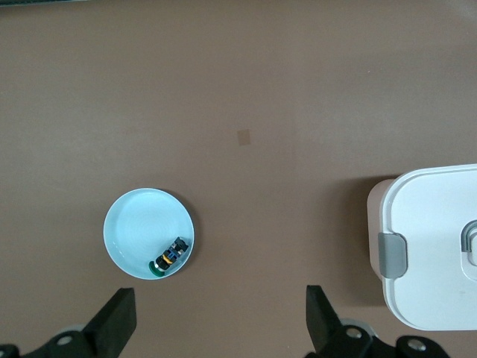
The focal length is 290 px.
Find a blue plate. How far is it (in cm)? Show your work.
Location: (146, 219)
Edge pixels: (103, 233), (193, 233)
Size in the image = 193 − 103 = 90 px
Physical size ≈ 18.1 cm
Depth = focal length × physical size ÷ size in the image = 290 × 18.1 ÷ 90 = 58.3 cm
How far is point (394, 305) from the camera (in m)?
0.415
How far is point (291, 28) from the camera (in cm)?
54.9
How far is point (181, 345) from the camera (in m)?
0.601
